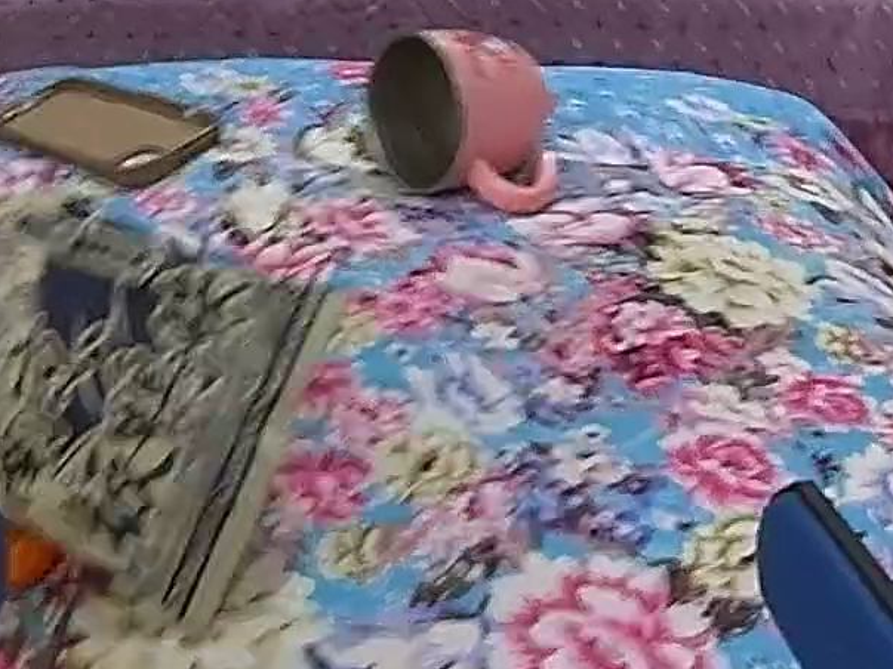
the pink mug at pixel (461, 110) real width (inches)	3.5
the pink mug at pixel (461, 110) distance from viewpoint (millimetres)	402
